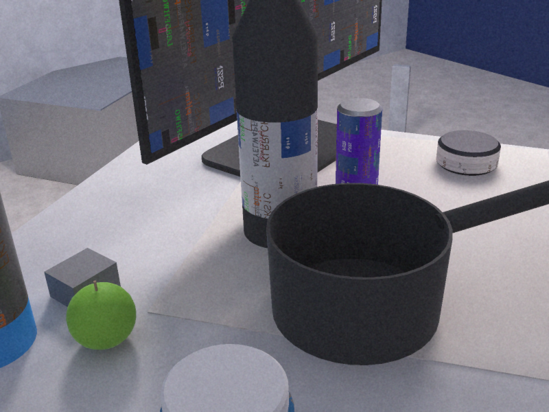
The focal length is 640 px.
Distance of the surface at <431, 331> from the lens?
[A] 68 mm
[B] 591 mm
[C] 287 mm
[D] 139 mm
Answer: B
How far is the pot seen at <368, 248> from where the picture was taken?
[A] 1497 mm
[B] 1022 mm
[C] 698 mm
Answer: C
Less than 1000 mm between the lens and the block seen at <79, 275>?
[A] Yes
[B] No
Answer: A
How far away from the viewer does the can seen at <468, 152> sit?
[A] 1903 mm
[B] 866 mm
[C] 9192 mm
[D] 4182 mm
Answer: B
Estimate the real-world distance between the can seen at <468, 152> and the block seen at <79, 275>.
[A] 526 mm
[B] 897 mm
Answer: A
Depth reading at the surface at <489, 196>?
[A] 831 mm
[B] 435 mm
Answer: A
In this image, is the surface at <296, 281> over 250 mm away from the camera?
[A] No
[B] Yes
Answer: B
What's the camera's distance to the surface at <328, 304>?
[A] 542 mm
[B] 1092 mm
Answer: A
